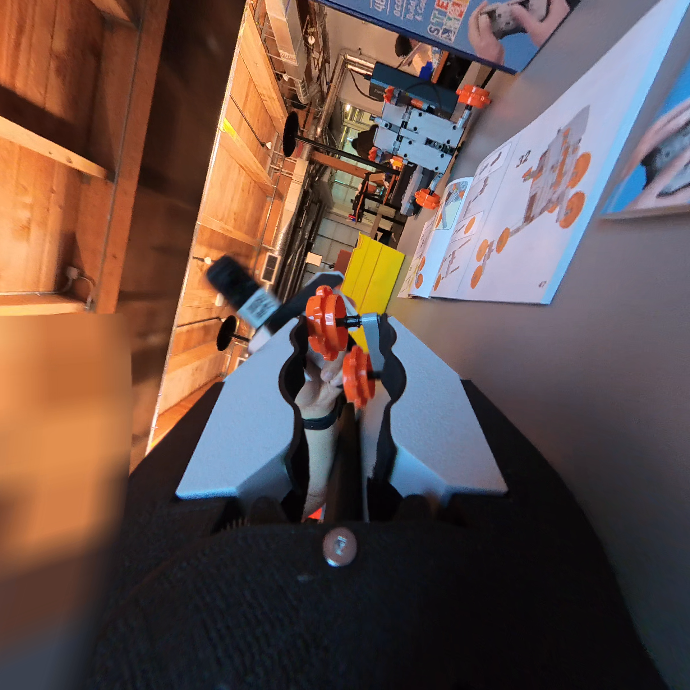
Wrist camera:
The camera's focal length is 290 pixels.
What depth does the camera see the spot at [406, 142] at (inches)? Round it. ~16 inches.
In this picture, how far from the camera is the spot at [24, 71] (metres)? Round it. ~2.03 metres.
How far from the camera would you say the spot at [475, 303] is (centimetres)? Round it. ~19 centimetres.
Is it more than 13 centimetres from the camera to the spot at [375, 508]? Yes.
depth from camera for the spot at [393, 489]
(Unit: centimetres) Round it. ~21 centimetres.
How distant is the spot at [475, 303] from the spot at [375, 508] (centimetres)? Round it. ~18 centimetres.
